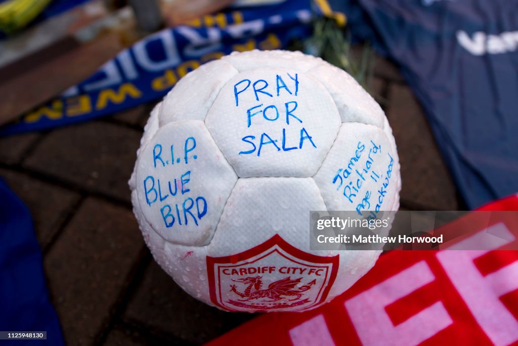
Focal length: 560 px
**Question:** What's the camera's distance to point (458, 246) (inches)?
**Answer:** It's roughly 23.1 in from the lens.

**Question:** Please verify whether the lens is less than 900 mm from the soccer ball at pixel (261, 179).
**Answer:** yes

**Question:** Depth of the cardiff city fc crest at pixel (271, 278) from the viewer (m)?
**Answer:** Maybe 0.431 m.

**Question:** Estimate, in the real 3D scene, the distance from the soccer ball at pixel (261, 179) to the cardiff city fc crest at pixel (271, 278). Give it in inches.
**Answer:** Estimated: 3.1 in.

